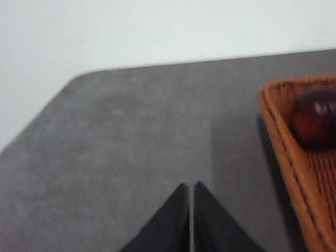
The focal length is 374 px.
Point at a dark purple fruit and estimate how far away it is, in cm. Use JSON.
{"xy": [320, 116], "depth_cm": 37.2}
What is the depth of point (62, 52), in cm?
73.8
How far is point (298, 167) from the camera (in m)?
0.291
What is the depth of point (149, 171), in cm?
41.3
